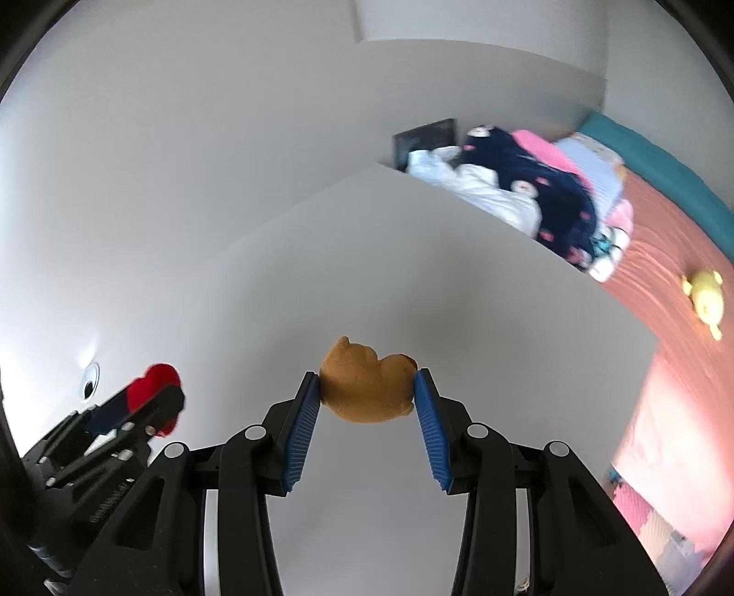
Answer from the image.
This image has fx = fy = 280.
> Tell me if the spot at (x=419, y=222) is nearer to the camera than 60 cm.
yes
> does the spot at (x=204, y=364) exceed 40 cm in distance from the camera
no
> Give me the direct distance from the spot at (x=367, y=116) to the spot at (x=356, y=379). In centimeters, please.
Approximately 40.5 cm.
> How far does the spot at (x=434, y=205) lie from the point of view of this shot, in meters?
Close to 0.341 m.
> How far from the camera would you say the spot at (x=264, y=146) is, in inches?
It's 11.9 in away.
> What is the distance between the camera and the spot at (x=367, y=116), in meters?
0.359 m from the camera.
